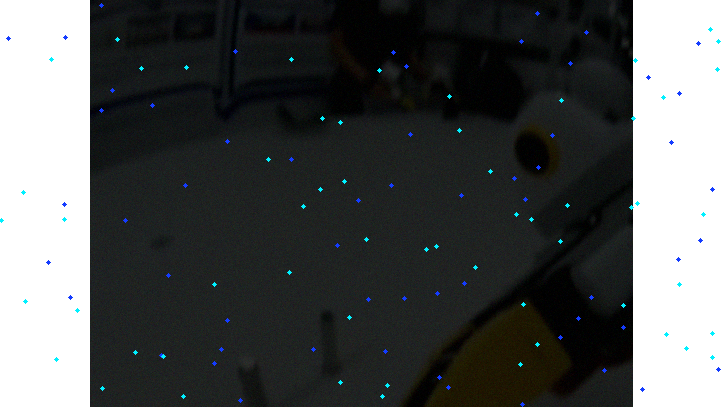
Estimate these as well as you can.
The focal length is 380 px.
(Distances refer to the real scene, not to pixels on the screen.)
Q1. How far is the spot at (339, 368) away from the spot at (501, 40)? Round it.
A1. 2.37 m

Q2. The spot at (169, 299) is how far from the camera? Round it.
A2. 0.37 m

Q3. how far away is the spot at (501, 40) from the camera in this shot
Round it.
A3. 2.15 m

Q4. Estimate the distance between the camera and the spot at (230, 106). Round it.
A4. 2.24 m

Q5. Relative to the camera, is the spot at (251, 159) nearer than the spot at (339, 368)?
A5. No

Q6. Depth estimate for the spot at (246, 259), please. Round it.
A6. 0.45 m

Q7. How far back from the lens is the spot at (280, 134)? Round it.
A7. 1.11 m

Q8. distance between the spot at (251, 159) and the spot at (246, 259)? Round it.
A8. 0.46 m

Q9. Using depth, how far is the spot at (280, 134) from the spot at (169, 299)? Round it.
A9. 0.80 m

